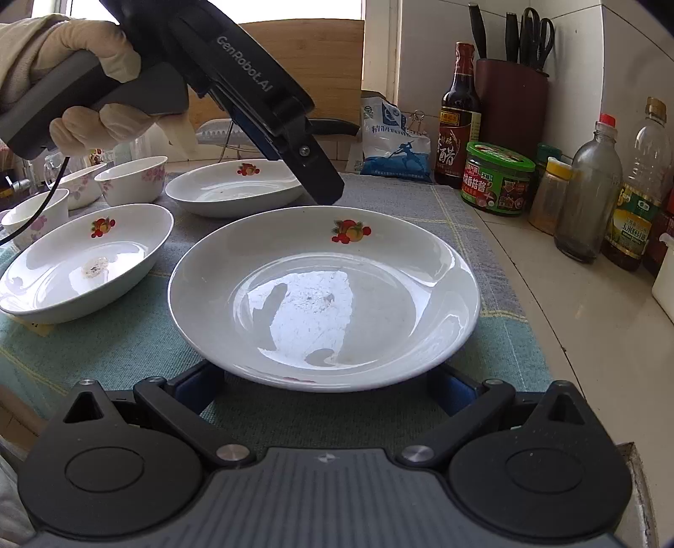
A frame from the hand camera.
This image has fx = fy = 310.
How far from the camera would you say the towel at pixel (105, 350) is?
Maybe 159 millimeters.
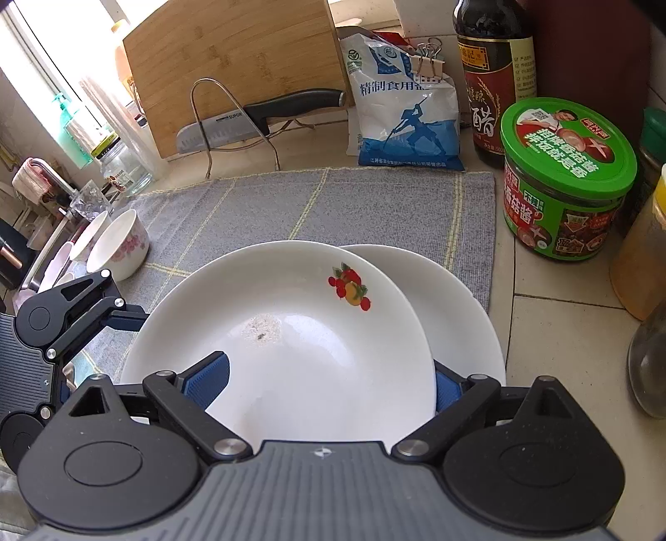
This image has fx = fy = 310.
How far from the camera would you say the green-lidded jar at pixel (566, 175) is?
Maybe 127 millimeters.
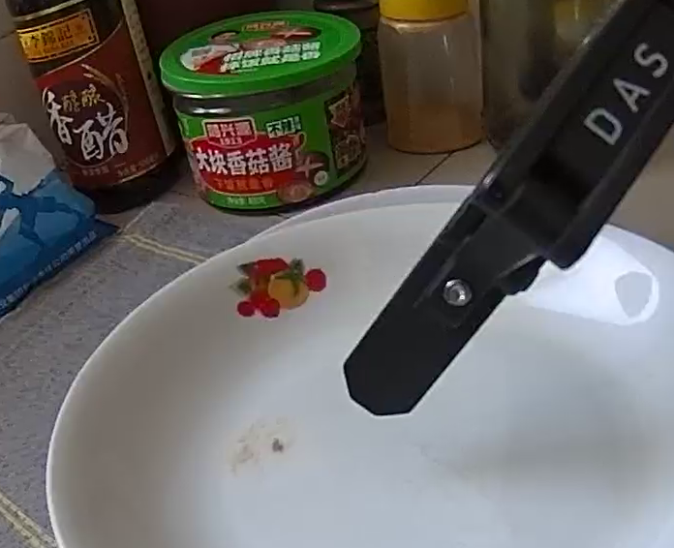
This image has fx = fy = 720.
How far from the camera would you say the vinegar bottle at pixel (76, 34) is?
Maybe 346 millimeters.
